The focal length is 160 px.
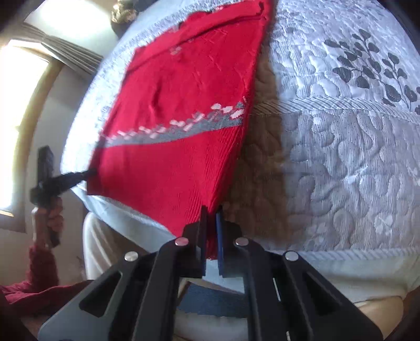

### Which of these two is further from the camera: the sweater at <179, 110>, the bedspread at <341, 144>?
the sweater

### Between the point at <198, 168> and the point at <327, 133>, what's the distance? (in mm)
141 mm

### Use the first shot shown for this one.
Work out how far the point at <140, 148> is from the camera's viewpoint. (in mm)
248 mm

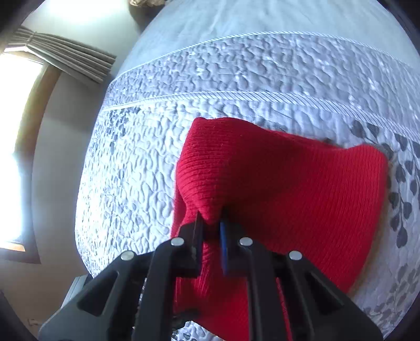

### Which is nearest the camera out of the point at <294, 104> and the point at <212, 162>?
the point at <212, 162>

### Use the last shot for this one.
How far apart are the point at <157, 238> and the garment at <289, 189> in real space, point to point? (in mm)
228 mm

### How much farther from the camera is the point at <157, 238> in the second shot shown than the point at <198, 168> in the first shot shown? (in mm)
80 mm

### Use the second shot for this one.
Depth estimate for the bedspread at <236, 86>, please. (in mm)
225 mm

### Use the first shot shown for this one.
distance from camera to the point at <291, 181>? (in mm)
140 mm

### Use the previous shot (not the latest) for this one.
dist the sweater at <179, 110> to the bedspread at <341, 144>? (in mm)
214 mm

